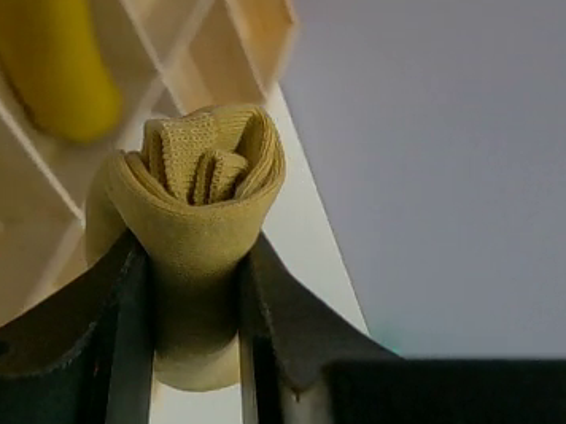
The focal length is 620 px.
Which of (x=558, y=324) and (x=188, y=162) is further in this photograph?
(x=558, y=324)

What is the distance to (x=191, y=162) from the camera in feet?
0.404

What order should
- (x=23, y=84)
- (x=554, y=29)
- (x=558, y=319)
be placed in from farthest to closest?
(x=558, y=319) → (x=554, y=29) → (x=23, y=84)

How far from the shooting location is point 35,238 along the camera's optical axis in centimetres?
27.7

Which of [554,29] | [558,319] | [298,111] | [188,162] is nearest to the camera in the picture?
[188,162]

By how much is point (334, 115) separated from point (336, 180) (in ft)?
0.329

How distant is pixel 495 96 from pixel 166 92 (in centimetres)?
36.1

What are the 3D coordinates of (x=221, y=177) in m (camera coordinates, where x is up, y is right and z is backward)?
(0.007, -0.012, -0.122)

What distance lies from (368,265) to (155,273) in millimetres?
734

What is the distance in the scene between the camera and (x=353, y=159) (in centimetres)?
70.5

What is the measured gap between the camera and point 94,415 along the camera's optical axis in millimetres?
80

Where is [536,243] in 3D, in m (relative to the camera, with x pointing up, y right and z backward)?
(-0.034, 0.282, -0.728)

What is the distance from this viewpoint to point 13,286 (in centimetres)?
26.2

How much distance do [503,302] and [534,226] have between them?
15.5 cm

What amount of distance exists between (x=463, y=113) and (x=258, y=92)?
236 mm

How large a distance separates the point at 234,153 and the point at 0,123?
0.153 meters

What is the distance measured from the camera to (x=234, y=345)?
0.140 metres

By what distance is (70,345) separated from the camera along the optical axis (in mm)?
75

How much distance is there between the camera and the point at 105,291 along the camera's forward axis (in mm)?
97

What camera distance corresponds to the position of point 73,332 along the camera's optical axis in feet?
0.263

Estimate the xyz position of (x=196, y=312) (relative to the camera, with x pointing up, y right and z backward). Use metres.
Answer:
(-0.020, -0.018, -0.129)

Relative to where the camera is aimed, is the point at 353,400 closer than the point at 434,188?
Yes

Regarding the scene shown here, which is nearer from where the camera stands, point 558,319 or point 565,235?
point 565,235
